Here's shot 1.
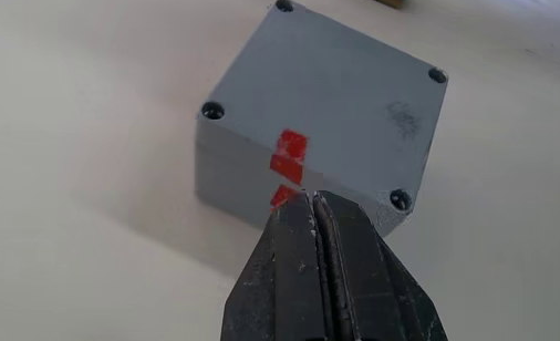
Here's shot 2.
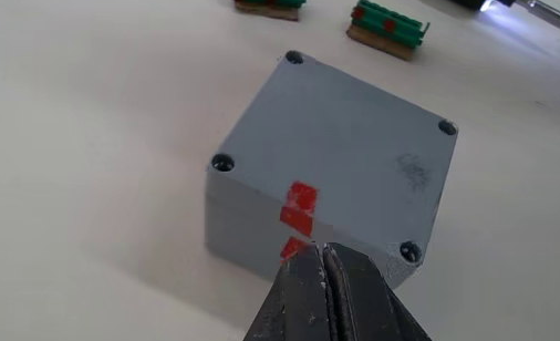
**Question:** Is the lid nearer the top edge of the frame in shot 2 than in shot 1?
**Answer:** no

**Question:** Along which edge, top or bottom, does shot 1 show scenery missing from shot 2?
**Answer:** bottom

